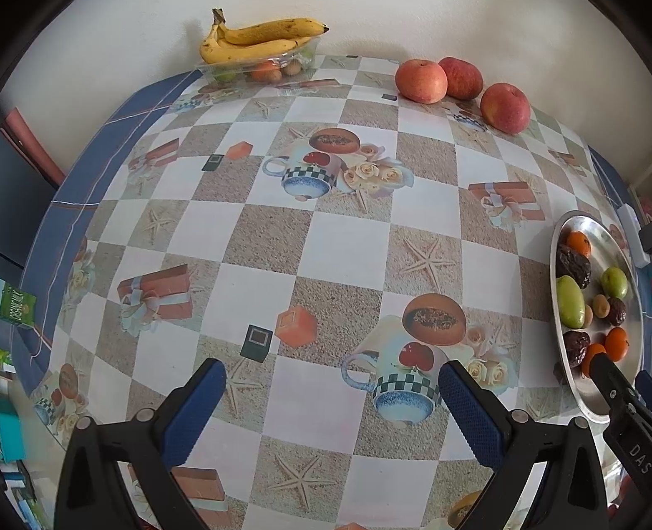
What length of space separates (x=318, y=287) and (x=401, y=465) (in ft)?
0.47

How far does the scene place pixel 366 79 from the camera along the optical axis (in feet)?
1.01

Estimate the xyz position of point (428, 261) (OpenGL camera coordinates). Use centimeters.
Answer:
(8.1, 0.4, -19.1)

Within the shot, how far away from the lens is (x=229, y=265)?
0.641ft

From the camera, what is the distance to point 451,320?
17.1 centimetres

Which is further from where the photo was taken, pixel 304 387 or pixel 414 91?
pixel 414 91

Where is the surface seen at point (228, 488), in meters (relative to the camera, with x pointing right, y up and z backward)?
(-0.075, -0.163, -0.125)

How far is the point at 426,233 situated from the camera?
0.659ft

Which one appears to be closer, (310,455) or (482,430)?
(482,430)

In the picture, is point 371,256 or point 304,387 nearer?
point 304,387

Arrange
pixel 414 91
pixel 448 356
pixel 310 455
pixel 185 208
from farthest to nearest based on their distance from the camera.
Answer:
1. pixel 414 91
2. pixel 185 208
3. pixel 448 356
4. pixel 310 455

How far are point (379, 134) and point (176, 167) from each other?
0.23m

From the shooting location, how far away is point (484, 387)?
14.9 cm

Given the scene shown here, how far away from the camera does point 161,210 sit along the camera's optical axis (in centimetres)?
22.4

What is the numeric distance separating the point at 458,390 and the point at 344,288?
4.47 inches

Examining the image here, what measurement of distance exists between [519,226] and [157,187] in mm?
389

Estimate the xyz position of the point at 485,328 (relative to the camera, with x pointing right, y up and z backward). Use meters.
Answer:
(0.124, -0.047, -0.167)

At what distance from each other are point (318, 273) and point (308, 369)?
0.229 feet

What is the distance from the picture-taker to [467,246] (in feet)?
0.64

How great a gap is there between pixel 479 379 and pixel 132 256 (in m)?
0.33

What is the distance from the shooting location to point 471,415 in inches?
2.74

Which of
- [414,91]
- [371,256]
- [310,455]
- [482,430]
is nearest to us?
[482,430]

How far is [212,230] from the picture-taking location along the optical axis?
21.0 centimetres
